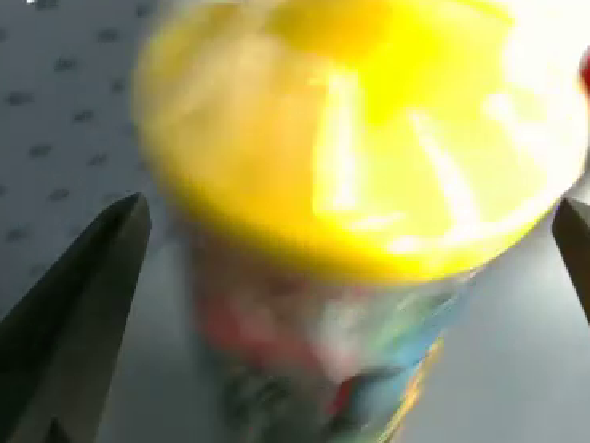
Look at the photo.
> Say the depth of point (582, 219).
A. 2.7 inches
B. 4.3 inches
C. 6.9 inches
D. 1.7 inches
B
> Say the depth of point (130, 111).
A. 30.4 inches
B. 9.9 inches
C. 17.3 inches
B
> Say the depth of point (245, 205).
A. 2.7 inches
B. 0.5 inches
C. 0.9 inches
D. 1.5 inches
A
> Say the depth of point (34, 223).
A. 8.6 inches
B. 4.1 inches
A
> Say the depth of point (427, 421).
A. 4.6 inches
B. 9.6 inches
B
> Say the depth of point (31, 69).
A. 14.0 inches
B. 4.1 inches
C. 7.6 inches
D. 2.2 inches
C
